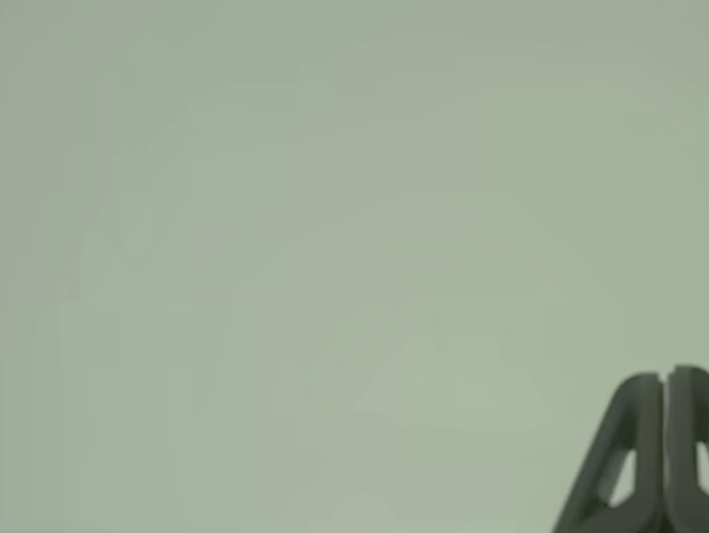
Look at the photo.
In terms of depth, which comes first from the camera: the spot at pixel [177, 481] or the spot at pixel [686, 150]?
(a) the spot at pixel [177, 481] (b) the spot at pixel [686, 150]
(b) the spot at pixel [686, 150]
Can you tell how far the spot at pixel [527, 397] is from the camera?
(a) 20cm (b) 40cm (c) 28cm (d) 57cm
(d) 57cm
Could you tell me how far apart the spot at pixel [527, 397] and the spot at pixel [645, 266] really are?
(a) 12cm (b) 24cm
(a) 12cm
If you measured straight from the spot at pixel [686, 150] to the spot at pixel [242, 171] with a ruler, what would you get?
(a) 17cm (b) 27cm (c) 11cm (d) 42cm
(b) 27cm
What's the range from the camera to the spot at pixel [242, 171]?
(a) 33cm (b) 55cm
(b) 55cm
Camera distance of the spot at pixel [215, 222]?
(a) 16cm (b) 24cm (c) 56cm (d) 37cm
(c) 56cm
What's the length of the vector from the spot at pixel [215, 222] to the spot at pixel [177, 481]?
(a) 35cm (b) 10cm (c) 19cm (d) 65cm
(c) 19cm
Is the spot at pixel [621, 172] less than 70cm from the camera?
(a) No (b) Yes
(b) Yes
